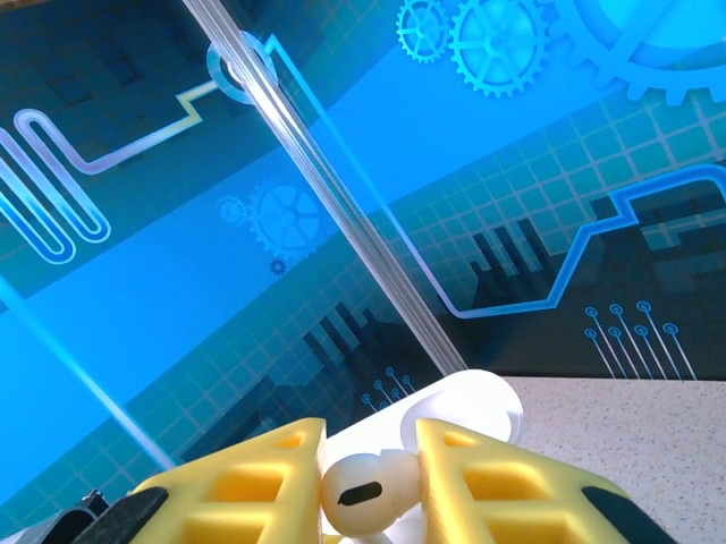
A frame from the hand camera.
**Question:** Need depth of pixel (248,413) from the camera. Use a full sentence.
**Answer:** Judging by eye, pixel (248,413) is 712mm from the camera.

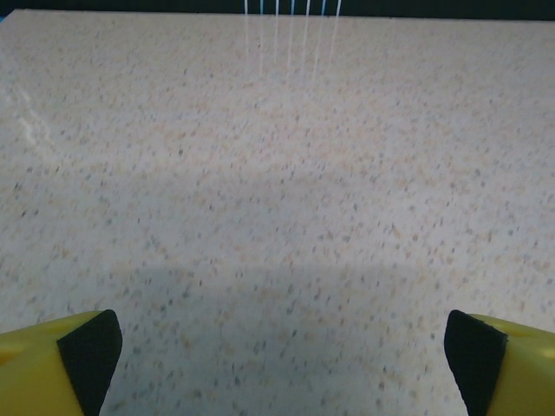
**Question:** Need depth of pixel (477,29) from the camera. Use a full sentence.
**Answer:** Judging by eye, pixel (477,29) is 397mm from the camera.

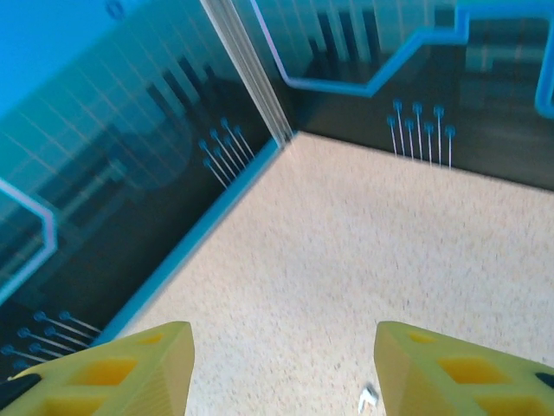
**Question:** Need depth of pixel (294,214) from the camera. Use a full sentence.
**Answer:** Judging by eye, pixel (294,214) is 709mm from the camera.

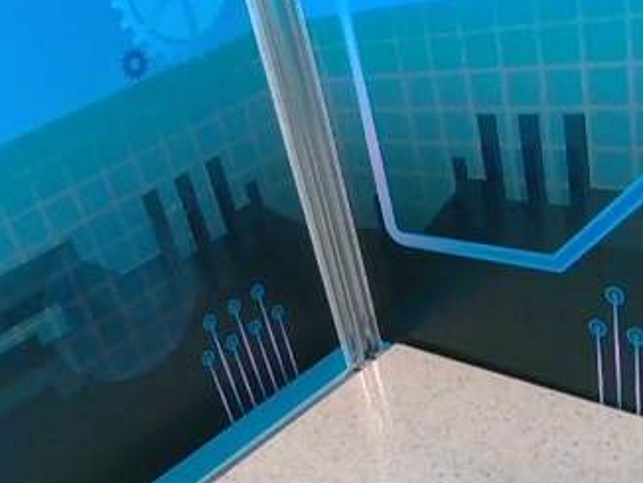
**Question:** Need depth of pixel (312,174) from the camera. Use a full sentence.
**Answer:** Judging by eye, pixel (312,174) is 933mm from the camera.

